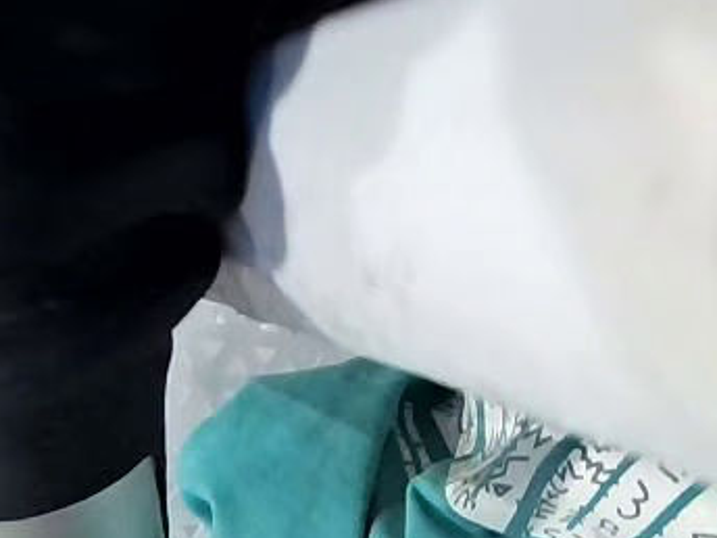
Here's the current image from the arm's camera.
The scene depth at the surface at 324,132 is 6 cm.
Measured from the camera, the surface at 153,514 is 7 cm away.
In this image, the surface at 382,530 is behind the surface at 297,34 by roughly 9 cm.
